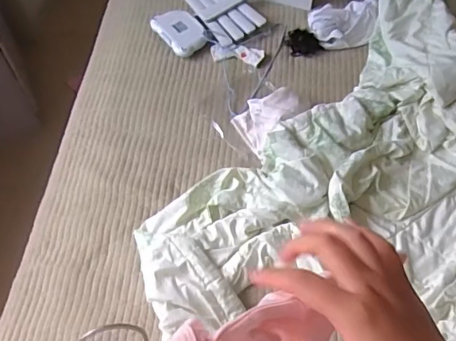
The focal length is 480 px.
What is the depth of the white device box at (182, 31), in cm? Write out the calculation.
Opposite edges: (155, 16), (192, 55)
Actual size ≈ 15.6 cm
Apparent size = √((192 − 155)² + (55 − 16)²) = 54 px
Depth = focal length × actual size / apparent size = 480 × 15.6 / 54 = 138.7 cm
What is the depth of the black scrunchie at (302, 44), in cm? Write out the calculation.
Opposite edges: (285, 42), (319, 42)
Actual size ≈ 10.0 cm
Apparent size = 319 − 285 = 34 px
Depth = focal length × actual size / apparent size = 480 × 10.0 / 34 = 141.2 cm
